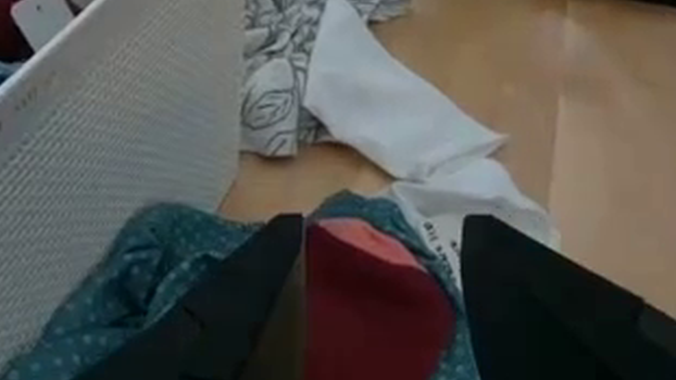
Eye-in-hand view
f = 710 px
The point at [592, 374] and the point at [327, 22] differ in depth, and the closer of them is the point at [592, 374].
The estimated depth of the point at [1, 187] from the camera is 22.2 cm.
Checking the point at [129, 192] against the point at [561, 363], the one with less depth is the point at [561, 363].
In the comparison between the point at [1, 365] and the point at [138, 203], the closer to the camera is the point at [1, 365].
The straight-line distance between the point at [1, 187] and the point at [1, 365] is 7.5 cm.
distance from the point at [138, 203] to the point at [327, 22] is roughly 25.7 cm
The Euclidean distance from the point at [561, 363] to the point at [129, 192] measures 27.1 cm.
